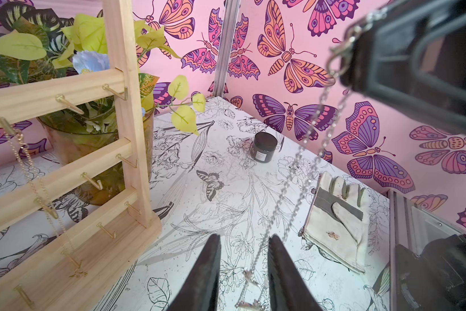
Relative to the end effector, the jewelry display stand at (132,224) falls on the left.
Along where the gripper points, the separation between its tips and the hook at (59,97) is 9.9 centimetres.
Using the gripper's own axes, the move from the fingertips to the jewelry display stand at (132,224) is 20.1 centimetres to the left, 19.6 centimetres down and 17.6 centimetres forward.
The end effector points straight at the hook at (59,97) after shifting 16.0 centimetres to the left and 4.2 centimetres up.
